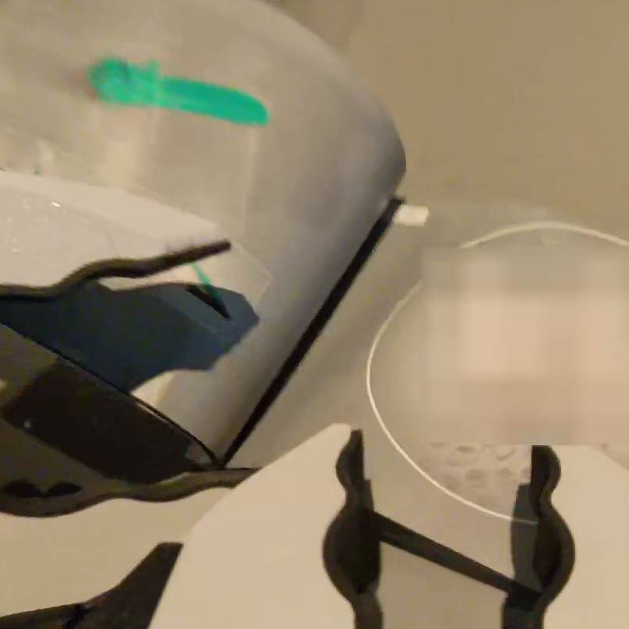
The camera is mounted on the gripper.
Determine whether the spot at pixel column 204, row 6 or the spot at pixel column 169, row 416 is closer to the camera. the spot at pixel column 169, row 416
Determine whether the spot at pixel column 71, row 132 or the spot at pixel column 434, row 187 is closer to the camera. the spot at pixel column 71, row 132
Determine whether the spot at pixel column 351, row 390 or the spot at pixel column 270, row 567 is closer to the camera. the spot at pixel column 270, row 567
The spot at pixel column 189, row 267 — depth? approximately 194 millimetres
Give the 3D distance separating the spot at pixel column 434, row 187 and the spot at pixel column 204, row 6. approximately 94 millimetres
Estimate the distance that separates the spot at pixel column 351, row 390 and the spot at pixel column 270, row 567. approximately 124 millimetres
